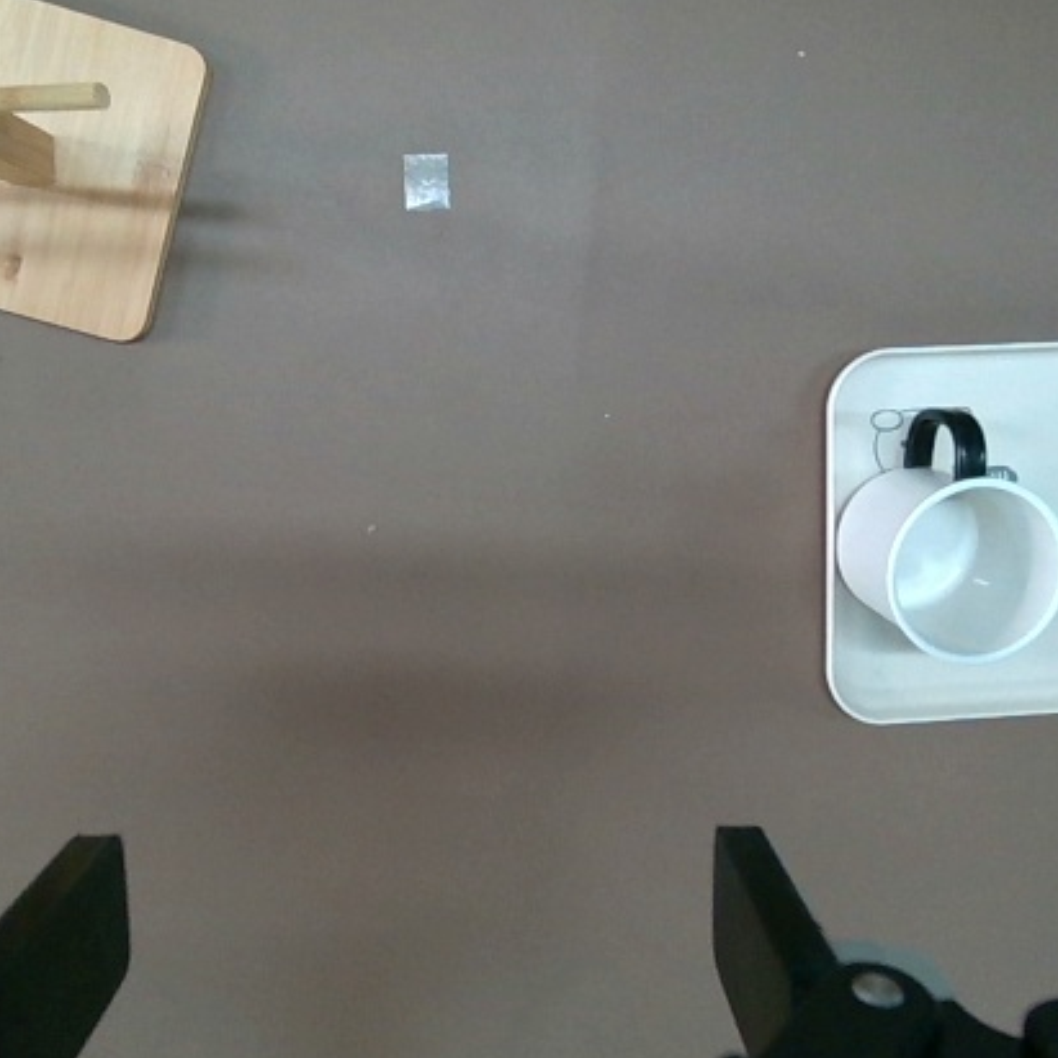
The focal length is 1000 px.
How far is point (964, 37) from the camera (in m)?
0.543
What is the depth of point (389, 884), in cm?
58.7
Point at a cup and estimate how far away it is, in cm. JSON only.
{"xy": [958, 554], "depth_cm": 57.9}
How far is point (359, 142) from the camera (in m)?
0.534
